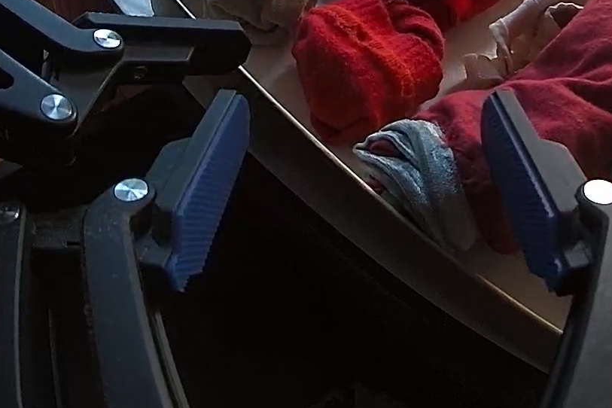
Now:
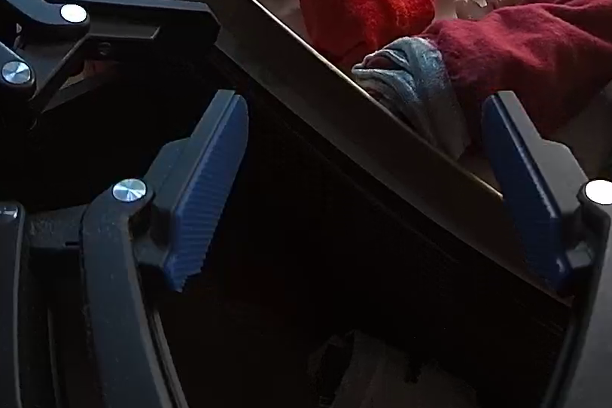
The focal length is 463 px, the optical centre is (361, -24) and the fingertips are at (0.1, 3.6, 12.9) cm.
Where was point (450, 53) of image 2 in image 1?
[463, 153]
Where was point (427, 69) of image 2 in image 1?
[436, 170]
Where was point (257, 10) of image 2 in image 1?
[247, 84]
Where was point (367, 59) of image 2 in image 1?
[369, 140]
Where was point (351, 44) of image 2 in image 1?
[352, 119]
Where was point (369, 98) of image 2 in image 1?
[370, 191]
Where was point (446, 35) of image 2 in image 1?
[457, 125]
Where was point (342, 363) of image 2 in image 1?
out of view
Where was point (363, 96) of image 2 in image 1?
[364, 188]
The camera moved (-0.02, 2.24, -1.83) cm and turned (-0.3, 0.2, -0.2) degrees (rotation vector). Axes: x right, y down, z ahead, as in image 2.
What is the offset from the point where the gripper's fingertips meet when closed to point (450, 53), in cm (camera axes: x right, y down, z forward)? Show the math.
Same point in image 1: (463, 153)
Lens distortion: too large to triangulate
Estimated depth ≈ 13.6 cm
Right of the camera = (x - centre x) * depth / focal length = (450 - 361) * 13.6 / 463 = 2.6 cm
Down from the camera = (y - centre y) * depth / focal length = (53 - (-24)) * 13.6 / 463 = 2.3 cm
From the fingertips = (right, down, depth) - fingertips = (2.6, 2.3, 13.6) - (0.1, 3.6, 12.9) = (2.5, -1.3, 0.7) cm
Between the fingers? maybe
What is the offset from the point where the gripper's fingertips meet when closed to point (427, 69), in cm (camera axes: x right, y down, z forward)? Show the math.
Same point in image 1: (436, 170)
Lens distortion: too large to triangulate
Estimated depth ≈ 13.4 cm
Right of the camera = (x - centre x) * depth / focal length = (427 - 361) * 13.4 / 463 = 1.9 cm
Down from the camera = (y - centre y) * depth / focal length = (69 - (-24)) * 13.4 / 463 = 2.7 cm
From the fingertips = (right, down, depth) - fingertips = (1.9, 2.7, 13.4) - (0.1, 3.6, 12.9) = (1.8, -0.9, 0.5) cm
Between the fingers? maybe
